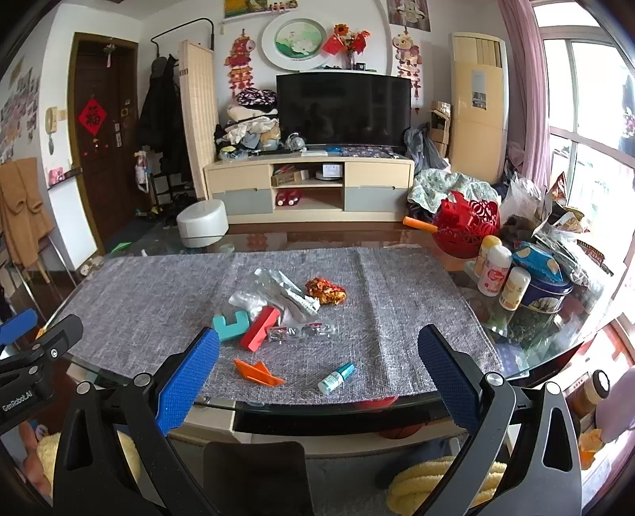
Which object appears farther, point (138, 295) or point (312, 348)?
point (138, 295)

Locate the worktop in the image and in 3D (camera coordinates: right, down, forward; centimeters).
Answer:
(417, 302), at (19.3, 7.9, 44.0)

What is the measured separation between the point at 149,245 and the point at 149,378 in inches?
32.31

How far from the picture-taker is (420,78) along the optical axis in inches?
61.10

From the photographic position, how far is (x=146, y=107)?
1497 millimetres

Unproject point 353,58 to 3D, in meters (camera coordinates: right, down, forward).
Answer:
(0.301, -1.687, 1.494)

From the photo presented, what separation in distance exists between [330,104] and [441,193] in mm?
1092

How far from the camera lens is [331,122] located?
67.78 inches

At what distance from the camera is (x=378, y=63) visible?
151.9 cm

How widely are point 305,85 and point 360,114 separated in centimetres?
49.9

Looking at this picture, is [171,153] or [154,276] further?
[171,153]

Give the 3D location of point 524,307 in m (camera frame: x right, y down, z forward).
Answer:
(0.463, 0.103, 0.391)

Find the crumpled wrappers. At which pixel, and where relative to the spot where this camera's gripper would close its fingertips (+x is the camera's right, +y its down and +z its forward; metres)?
(278,294), offset (-0.065, 0.018, 0.269)

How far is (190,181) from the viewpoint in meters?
1.813

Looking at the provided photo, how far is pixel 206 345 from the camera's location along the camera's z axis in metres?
0.097

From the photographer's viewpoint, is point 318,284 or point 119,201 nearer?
point 318,284

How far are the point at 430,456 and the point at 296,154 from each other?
1793mm

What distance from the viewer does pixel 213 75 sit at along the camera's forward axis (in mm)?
1452

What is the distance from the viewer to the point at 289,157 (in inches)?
60.86
